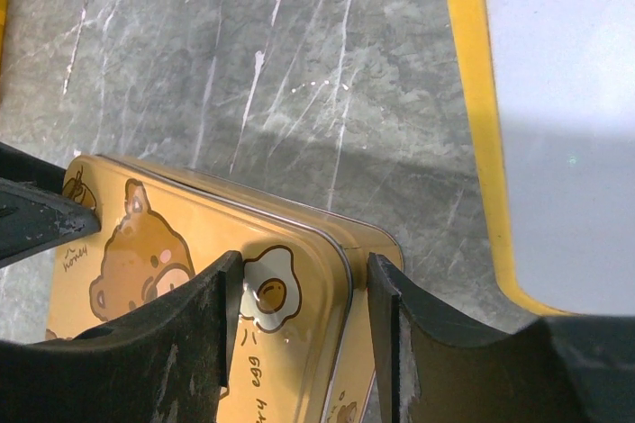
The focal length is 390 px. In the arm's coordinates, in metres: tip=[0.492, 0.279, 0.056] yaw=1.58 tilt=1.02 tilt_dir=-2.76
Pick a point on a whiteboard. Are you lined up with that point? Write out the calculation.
Whiteboard: at (595, 58)
Going straight down, the gripper lands at: (308, 263)
Error right in the picture: about 0.097 m
Error up in the picture: about 0.080 m
Picture right, in the arm's axes = (cos(yaw), sin(yaw)) = (cos(1.58), sin(1.58)) = (-0.009, 1.000)
Picture up, in the arm's axes = (-sin(yaw), cos(yaw)) = (-1.000, -0.009)
Move = error right * picture right + error up * picture up = 0.097 * (-0.009, 1.000) + 0.080 * (-1.000, -0.009) = (-0.081, 0.096) m
New position = tip + move = (0.492, 0.279) + (-0.081, 0.096) = (0.411, 0.375) m
Length of the move = sqrt((-0.081)^2 + 0.096^2) = 0.126 m
Lined up (within 0.02 m)? 0.126 >= 0.02, so no
